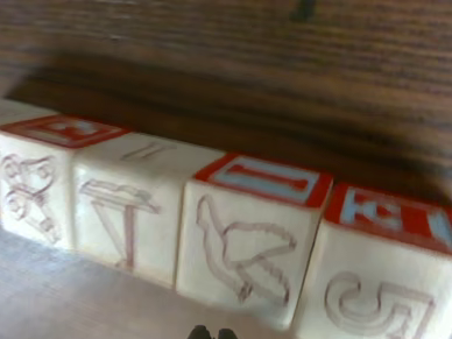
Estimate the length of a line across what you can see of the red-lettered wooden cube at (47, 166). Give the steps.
True size ≈ 4.0 cm
Edges: (25, 237), (65, 115)
Apparent size = sqrt((65 - 25)^2 + (237 - 115)^2) = 128 px
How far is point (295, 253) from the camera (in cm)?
7.8
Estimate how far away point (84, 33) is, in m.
0.115
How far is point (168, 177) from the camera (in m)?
0.087
